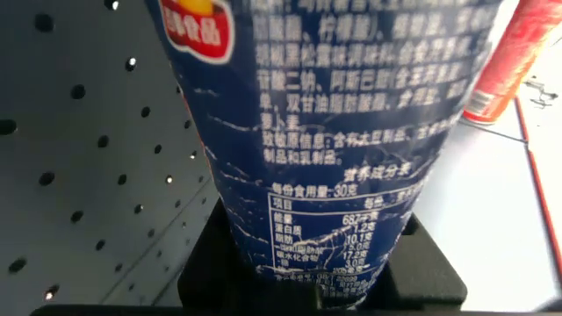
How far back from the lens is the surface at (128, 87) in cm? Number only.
12.5
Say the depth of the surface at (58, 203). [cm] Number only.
11.4
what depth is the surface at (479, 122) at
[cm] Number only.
41.6
